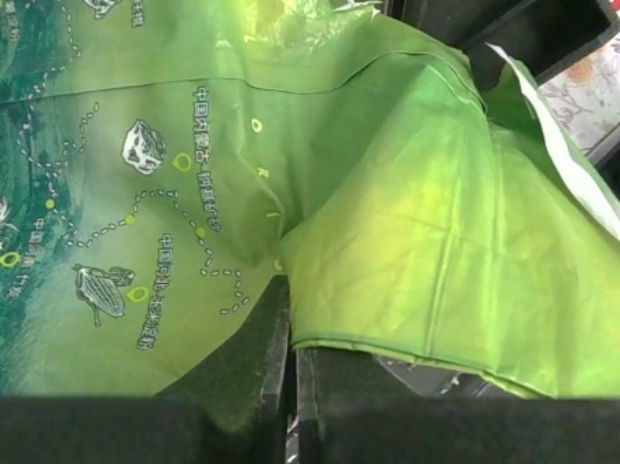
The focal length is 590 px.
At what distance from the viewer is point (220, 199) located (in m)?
0.156

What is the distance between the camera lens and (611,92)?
49.9 cm

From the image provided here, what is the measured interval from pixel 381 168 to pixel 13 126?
10.9 centimetres

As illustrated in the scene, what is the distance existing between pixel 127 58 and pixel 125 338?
7.7 cm

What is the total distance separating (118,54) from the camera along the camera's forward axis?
16.3 cm

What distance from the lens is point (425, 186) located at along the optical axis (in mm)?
113

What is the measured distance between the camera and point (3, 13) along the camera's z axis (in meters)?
0.169

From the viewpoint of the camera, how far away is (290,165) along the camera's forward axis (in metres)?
0.158

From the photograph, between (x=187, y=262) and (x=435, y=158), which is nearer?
(x=435, y=158)

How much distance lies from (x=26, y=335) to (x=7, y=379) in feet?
0.039

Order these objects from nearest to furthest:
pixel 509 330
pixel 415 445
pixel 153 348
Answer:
pixel 415 445 < pixel 509 330 < pixel 153 348

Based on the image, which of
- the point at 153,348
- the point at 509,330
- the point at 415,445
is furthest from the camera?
the point at 153,348

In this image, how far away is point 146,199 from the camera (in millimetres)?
159

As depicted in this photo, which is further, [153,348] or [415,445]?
[153,348]

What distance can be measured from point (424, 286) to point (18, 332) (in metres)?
0.108

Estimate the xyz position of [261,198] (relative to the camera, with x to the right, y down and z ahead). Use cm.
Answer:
(-1.3, -0.9, 15.5)

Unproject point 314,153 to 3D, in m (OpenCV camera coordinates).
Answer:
(0.001, -0.021, 0.159)

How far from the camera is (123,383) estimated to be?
148 mm

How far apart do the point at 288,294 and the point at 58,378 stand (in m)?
0.066

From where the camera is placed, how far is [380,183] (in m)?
0.115

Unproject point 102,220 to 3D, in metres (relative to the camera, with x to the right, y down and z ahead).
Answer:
(-0.056, -0.003, 0.159)

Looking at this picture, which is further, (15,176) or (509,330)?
(15,176)
